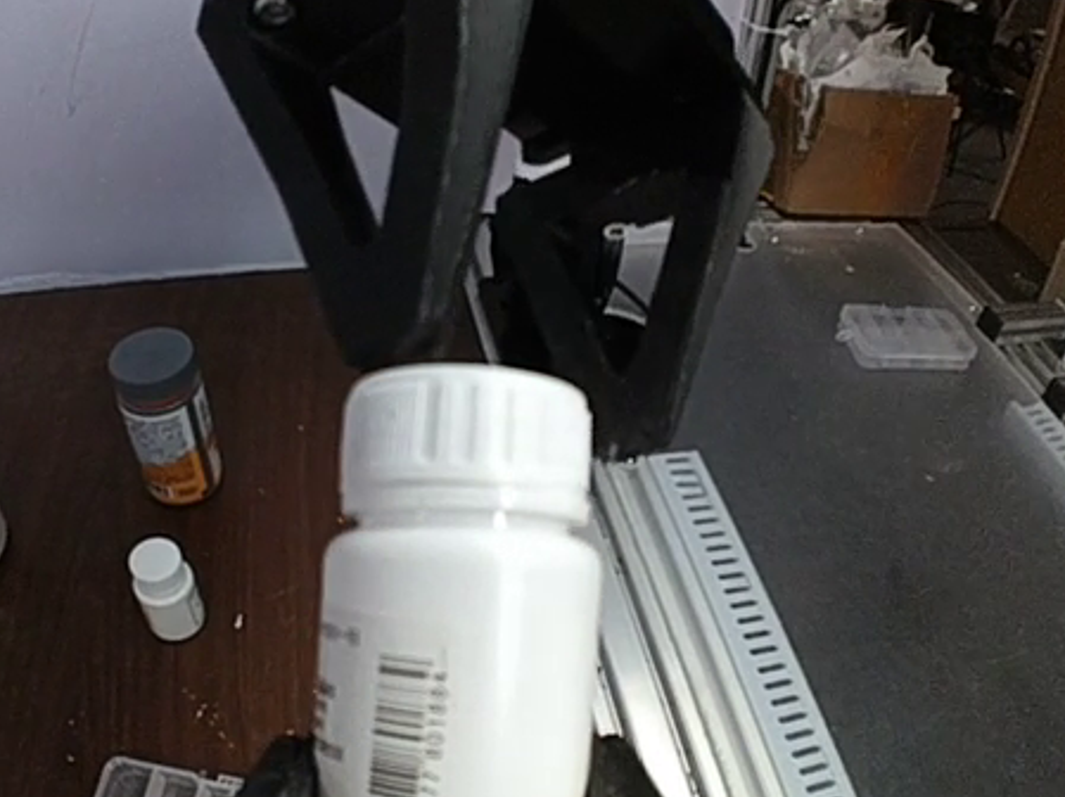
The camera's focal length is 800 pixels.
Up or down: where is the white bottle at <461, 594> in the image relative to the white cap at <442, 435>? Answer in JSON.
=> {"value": "down"}
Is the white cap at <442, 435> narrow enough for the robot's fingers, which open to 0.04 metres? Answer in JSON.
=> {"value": true}
